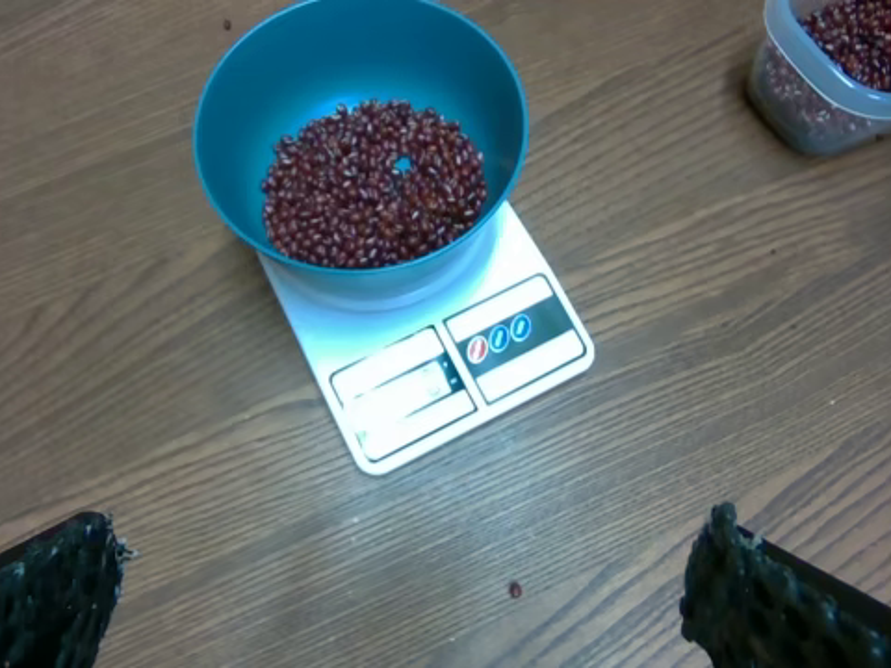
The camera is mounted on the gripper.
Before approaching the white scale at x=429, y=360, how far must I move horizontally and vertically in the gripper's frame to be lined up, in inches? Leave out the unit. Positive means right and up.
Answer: [0.4, -3.7]
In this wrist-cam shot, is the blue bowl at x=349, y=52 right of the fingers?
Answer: no
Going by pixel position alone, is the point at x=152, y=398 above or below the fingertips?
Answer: above
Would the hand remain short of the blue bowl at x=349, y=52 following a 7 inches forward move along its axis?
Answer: yes
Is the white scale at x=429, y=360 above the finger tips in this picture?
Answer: yes
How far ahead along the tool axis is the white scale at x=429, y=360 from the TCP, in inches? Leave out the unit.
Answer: 9.2
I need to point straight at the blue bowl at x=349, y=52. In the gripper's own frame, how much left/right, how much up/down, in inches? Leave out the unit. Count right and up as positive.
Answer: [-1.5, 2.6]
